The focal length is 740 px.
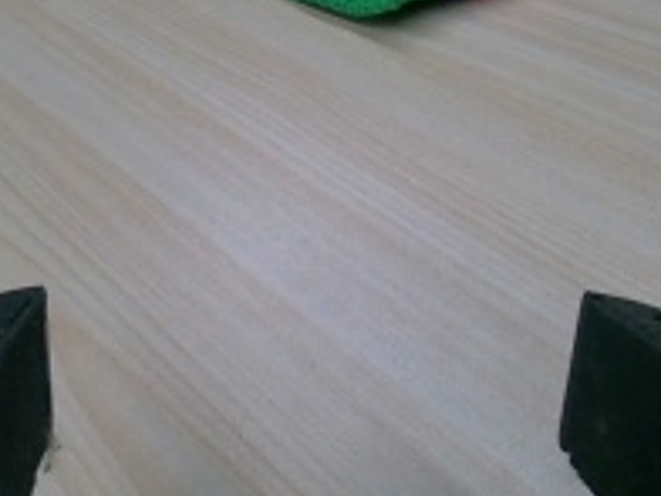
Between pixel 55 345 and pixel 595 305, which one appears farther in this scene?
pixel 55 345

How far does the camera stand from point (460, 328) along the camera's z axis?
0.148 metres

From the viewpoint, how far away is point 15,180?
0.186 meters

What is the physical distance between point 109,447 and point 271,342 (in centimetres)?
3.8

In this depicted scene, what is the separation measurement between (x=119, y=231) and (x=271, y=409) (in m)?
0.062

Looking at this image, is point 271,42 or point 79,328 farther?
point 271,42

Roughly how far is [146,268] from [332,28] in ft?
0.306

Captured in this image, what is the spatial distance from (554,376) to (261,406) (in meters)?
0.055

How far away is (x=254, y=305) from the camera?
0.155 metres

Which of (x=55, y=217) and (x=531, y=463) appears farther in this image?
(x=55, y=217)

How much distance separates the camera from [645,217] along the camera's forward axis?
16.1 cm

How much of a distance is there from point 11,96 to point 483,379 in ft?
0.515

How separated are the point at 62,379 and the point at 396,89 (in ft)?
0.361

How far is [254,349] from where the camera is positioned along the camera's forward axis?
148 millimetres

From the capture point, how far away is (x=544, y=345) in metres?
0.144

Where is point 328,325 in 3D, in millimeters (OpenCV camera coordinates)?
(-1, 16, 151)

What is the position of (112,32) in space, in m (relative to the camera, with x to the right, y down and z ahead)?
(-0.068, -0.067, 0.224)

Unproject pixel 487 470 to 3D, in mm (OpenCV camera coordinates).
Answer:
(27, 39, 130)

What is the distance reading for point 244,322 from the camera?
0.153m

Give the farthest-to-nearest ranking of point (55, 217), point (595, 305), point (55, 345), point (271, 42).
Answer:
1. point (271, 42)
2. point (55, 217)
3. point (55, 345)
4. point (595, 305)

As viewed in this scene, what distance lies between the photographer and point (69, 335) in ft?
0.504

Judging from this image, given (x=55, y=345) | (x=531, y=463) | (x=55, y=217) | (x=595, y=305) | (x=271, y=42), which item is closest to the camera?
(x=595, y=305)

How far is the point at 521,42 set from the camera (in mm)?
201
